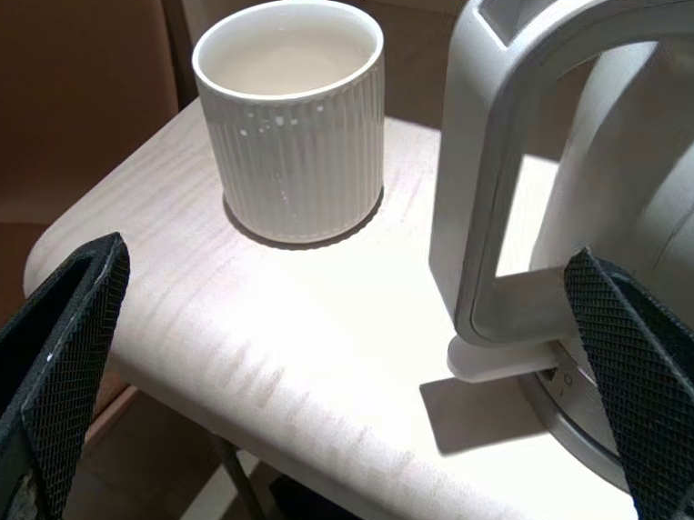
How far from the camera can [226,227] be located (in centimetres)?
36.2

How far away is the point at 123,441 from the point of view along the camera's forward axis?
3.526 ft

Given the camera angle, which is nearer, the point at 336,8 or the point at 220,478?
the point at 336,8

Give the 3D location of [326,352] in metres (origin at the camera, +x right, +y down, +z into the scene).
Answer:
(-0.011, 0.046, 0.299)

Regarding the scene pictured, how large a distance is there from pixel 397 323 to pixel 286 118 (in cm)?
11.6

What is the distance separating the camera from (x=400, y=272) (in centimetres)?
32.8

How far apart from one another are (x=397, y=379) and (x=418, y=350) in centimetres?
1.9

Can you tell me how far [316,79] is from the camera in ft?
1.144

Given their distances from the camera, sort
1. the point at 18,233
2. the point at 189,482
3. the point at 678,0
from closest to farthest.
1. the point at 678,0
2. the point at 18,233
3. the point at 189,482

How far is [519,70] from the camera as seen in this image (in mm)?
133

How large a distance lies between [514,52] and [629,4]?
0.93 inches

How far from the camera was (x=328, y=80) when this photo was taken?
1.139ft

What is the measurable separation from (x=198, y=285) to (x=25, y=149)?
548 mm

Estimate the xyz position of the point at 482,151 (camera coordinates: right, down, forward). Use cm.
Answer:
(3.3, -2.7, 14.8)

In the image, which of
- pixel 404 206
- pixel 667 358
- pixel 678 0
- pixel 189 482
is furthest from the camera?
pixel 189 482

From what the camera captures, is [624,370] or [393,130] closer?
[624,370]

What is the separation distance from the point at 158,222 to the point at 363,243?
0.433ft

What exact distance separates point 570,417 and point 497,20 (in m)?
0.169

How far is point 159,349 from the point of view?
316mm

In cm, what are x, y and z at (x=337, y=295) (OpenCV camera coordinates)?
(-0.5, 1.9, 32.1)

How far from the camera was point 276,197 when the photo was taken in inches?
12.21

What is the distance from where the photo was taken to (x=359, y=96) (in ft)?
0.944

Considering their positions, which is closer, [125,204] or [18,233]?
[125,204]
